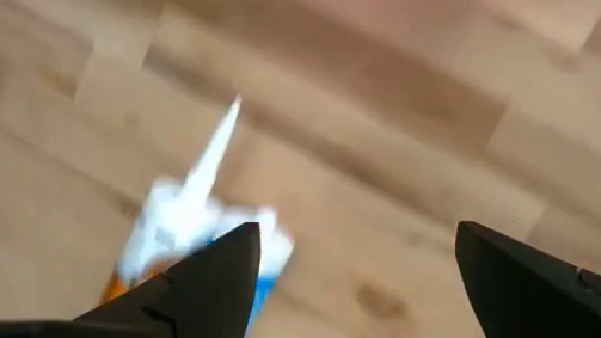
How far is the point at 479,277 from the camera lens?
8.9 cm

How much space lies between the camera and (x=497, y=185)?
23.1cm

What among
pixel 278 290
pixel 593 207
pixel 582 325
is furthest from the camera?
pixel 278 290

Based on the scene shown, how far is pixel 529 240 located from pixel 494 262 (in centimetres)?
17.9

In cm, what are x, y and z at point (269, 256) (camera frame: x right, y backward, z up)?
(-2.0, -25.7, -5.7)

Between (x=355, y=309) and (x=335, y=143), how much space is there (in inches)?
4.46

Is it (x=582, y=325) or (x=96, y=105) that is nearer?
(x=582, y=325)

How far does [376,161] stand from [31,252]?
0.29 meters

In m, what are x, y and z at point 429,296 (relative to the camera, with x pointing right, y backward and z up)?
(0.085, -0.247, -0.084)

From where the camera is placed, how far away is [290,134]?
10.22 inches

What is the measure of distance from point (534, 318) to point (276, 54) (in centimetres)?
22.3

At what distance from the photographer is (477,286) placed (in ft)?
0.30

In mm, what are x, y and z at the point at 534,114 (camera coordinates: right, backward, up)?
(141, -223, 33)

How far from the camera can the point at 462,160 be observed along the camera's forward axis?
0.23 meters

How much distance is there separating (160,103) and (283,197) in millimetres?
112

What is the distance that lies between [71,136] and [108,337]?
305mm

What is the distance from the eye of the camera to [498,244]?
0.08 metres

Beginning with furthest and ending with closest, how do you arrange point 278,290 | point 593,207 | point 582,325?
point 278,290 → point 593,207 → point 582,325

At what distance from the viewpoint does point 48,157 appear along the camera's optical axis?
0.31 m

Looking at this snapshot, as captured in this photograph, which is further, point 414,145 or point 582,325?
point 414,145

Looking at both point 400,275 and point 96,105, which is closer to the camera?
point 400,275

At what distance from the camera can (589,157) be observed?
8.57 inches

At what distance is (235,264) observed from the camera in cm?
8.4
